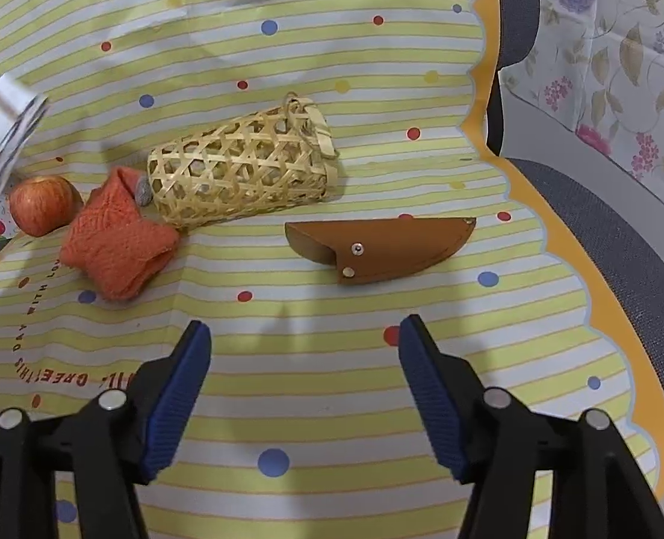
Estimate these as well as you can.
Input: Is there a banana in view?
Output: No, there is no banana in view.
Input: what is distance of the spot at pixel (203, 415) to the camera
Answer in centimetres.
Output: That's 17.4 cm.
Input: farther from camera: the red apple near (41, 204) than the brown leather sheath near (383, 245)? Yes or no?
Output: Yes.
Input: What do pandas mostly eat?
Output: Bamboo
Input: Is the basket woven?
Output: Yes, it is.
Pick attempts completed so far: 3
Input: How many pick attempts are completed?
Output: 3 attempts
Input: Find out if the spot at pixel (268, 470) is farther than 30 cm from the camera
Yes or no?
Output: No.
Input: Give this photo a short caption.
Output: Gripper over a striped tablecloth with assorted items
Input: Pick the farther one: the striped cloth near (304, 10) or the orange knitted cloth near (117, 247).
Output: The farther one is the striped cloth.
